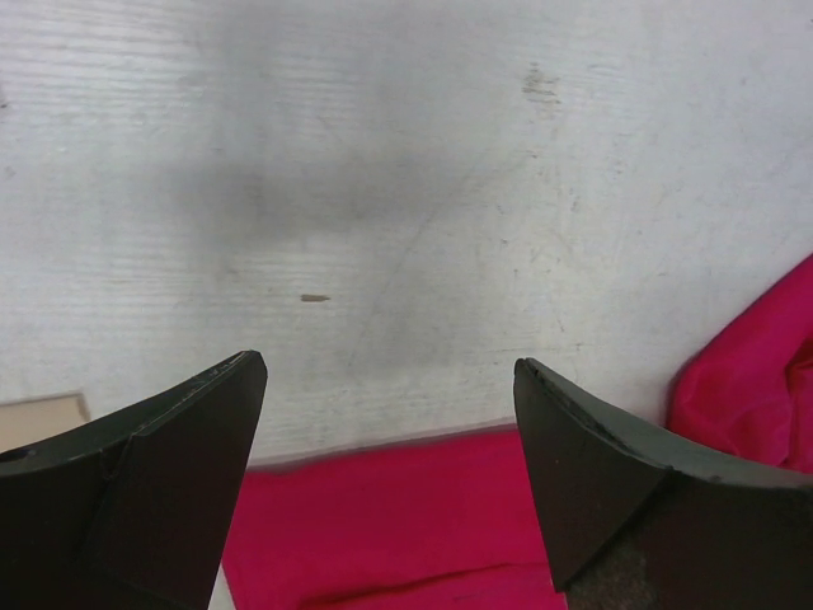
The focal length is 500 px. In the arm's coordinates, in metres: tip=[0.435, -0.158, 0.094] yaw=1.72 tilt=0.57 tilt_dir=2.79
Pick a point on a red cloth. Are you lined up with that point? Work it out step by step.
Red cloth: at (743, 394)
Spot straight below the gripper: (342, 285)
Offset right in the image ≈ 0.243 m
Offset up in the image ≈ -0.090 m
Image right, in the arm's axes = (cos(yaw), sin(yaw)) = (cos(1.72), sin(1.72)) = (-0.149, 0.989)
Image up, in the arm's axes = (-sin(yaw), cos(yaw)) = (-0.989, -0.149)
Move = offset right × image right + offset up × image up = 0.243 × (-0.149, 0.989) + (-0.090) × (-0.989, -0.149) = (0.053, 0.254) m
Target = tip + move = (0.435, -0.158) + (0.053, 0.254) = (0.488, 0.096) m
Distance to move = √(0.053² + 0.254²) = 0.259 m
Lined up (within 0.02 m)? 0.259 ≥ 0.02, so no
